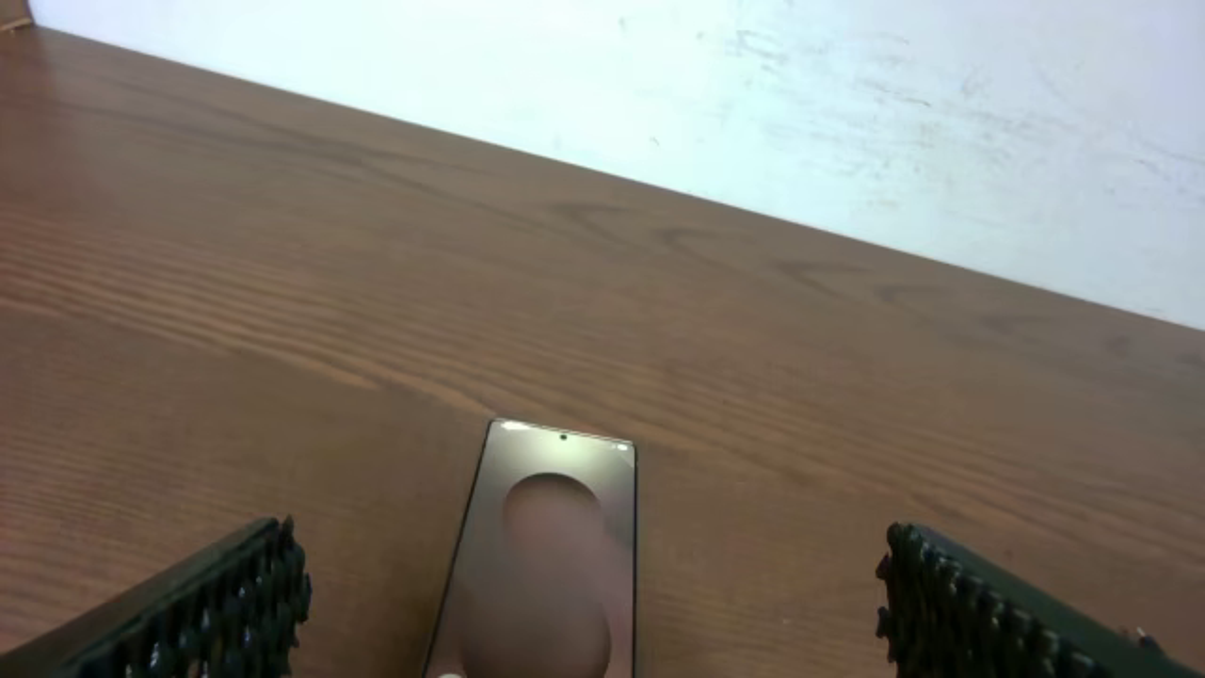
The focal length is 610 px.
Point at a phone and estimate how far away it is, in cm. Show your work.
Position in the image: (537, 611)
Edges: (456, 548), (635, 548)
Apparent size = 635 - 456 = 179 px
Actual size ~ 7.8 cm
Depth = focal length * actual size / apparent size = 610 * 7.8 / 179 = 26.6 cm
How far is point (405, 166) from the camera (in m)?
0.52
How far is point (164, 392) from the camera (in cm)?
28.5
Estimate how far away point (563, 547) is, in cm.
27.4
